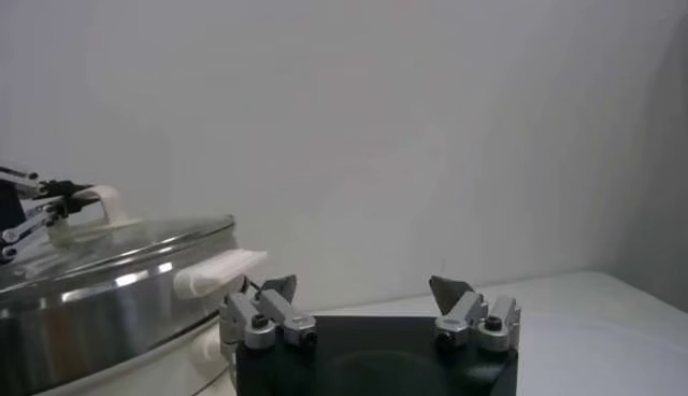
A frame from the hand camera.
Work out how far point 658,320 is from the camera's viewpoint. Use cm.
42.9

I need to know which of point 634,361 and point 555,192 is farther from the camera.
point 555,192

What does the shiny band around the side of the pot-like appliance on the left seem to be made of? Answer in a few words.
Shiny metal, perhaps stainless steel

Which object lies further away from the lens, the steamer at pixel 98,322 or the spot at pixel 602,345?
spot at pixel 602,345

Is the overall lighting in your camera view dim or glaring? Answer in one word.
Dim

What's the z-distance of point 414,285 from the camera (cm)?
66.5

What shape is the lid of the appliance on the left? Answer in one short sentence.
The lid looks round and slightly domed.

